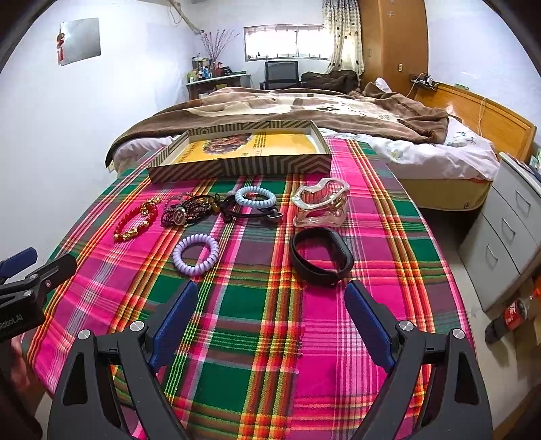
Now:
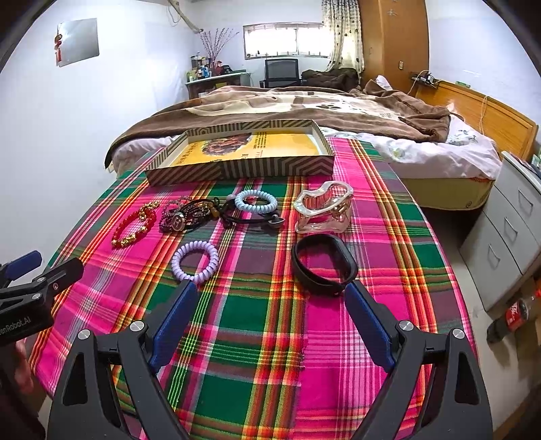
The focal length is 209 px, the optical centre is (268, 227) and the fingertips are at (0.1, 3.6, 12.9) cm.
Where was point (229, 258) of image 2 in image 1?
[229, 250]
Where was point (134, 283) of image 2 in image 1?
[135, 275]
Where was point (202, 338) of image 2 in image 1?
[201, 327]
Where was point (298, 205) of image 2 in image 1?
[295, 199]
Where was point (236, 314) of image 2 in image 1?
[236, 303]
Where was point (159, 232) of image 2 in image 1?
[160, 226]
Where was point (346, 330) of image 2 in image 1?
[342, 318]
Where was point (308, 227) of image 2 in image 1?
[306, 221]
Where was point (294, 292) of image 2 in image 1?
[292, 282]
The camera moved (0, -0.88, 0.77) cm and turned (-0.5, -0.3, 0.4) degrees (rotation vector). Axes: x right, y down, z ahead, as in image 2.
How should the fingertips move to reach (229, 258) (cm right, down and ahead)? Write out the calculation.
Same point in image 1: (229, 250)
Lens distortion: small
Corrected for the turn = (229, 250) rotated by (0.5, 0.3, -0.4) degrees = (230, 248)
Shift in y = 248 - 258 = -10 px
Pixels from centre = 248 - 227 = 21 px
Depth = (focal length · move down - pixels from centre · move ahead) / shift = (209 · (-0.88) - 21 · 0.77) / (-10) = (-183.92 - 16.17) / (-10) = -200.09 / (-10) = 20.0 cm
Right of the camera ≈ -3.9 cm
Down from the camera ≈ 3.1 cm
From the fingertips = (right, down, depth) - fingertips = (-3.9, 3.1, 20.0) - (0.1, 3.6, 12.9) = (-4.0, -0.5, 7.1) cm
Between the fingers? no
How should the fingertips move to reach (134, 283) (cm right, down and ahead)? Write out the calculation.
Same point in image 1: (135, 275)
Lens distortion: too large to triangulate
Estimated depth ≈ 18.4 cm
Right of the camera ≈ -14.5 cm
Down from the camera ≈ 6.0 cm
From the fingertips = (right, down, depth) - fingertips = (-14.5, 6.0, 18.4) - (0.1, 3.6, 12.9) = (-14.6, 2.4, 5.5) cm
Between the fingers? no
